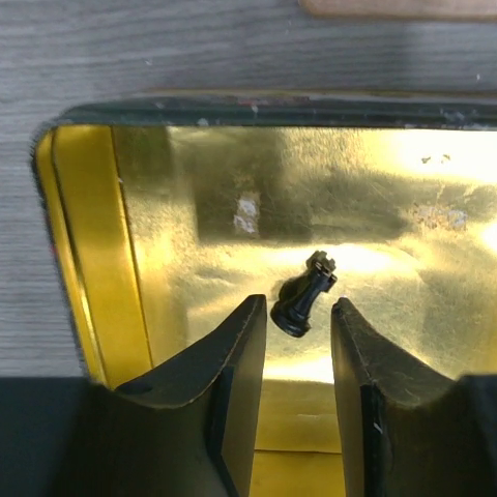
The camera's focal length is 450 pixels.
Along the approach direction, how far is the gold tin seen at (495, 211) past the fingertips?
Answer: Around 3.7 cm
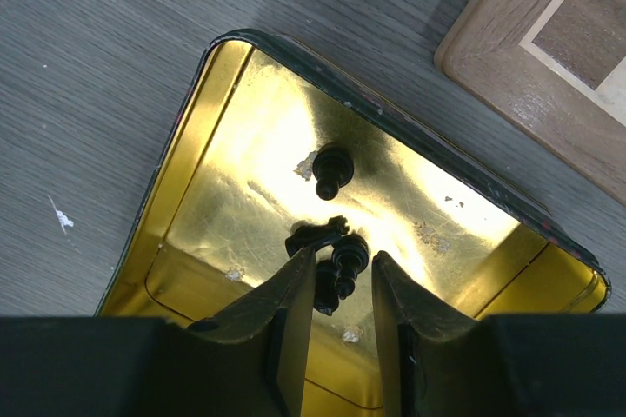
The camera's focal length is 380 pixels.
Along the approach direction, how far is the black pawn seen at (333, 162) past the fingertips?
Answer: Around 4.6 cm
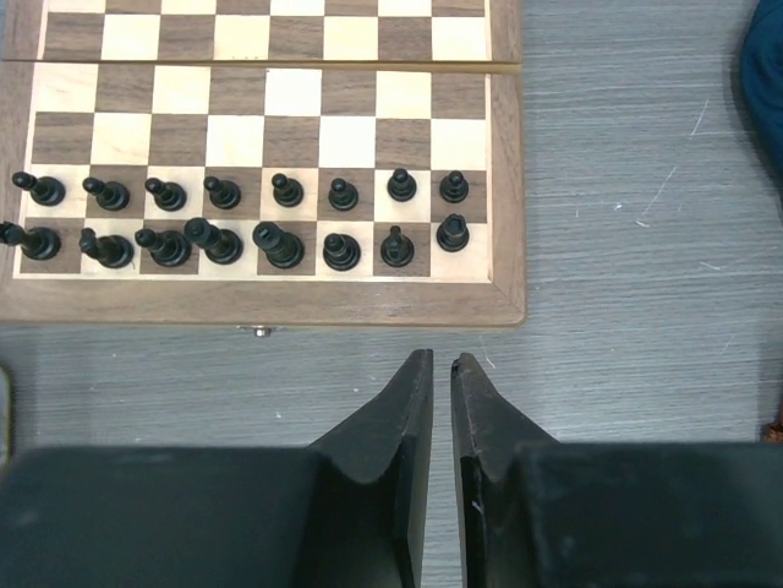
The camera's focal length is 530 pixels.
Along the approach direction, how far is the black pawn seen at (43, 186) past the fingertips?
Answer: Around 13.6 cm
